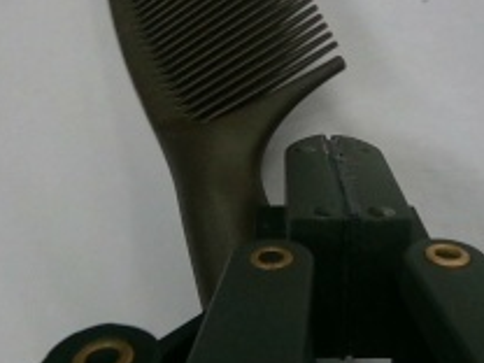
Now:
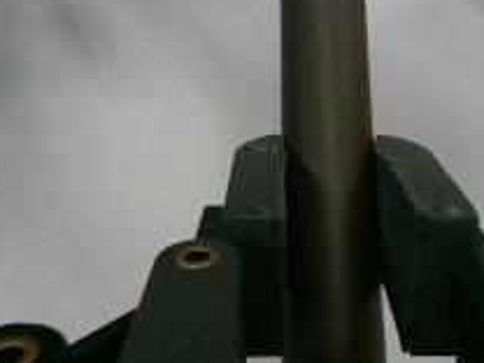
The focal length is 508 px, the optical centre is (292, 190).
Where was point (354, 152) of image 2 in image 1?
moved
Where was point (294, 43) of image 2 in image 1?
moved
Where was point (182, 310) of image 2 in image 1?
on the gripper
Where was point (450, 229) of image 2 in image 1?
on the gripper
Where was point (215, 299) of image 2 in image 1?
on the gripper
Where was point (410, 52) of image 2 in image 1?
out of view
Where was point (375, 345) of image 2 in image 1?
on the gripper
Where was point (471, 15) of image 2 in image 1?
out of view
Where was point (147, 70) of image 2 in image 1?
out of view
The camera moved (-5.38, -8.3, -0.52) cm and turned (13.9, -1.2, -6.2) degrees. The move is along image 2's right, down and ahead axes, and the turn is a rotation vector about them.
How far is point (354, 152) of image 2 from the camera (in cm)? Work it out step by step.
Match in image 1: it moved, so can't triangulate
Depth ≈ 9.2 cm
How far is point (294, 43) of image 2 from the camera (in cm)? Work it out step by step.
Match in image 1: it moved, so can't triangulate
Depth ≈ 9.6 cm
